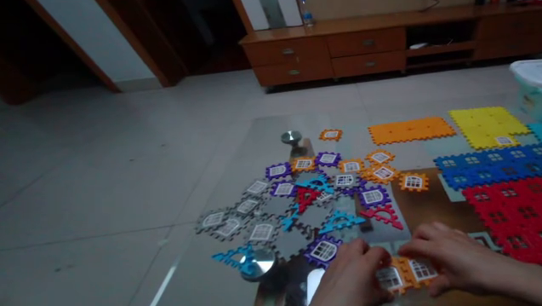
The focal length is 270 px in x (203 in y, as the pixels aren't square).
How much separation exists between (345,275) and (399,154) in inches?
13.12

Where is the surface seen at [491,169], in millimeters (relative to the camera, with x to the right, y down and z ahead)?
(406, 51, 421)

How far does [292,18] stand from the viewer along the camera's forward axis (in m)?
1.770

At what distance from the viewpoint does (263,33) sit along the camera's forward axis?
1.898 m

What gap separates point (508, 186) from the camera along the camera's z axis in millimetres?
383

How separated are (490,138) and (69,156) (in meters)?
2.136

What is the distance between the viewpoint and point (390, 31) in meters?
1.433

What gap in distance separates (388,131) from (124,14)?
2.354 metres

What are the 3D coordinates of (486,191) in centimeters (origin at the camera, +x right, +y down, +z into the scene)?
(36.2, 9.7, 39.4)

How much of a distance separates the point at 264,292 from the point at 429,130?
50.9 centimetres

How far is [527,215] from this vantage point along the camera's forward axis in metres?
0.338

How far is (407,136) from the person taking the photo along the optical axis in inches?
22.40

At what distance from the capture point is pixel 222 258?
1.595 ft

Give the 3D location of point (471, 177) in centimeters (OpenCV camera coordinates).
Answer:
(36.1, 6.8, 42.5)

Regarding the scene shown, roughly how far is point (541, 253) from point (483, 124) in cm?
37.6

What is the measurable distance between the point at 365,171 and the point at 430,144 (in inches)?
6.84

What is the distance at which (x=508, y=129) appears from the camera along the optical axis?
1.592 ft

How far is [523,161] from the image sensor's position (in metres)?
0.408
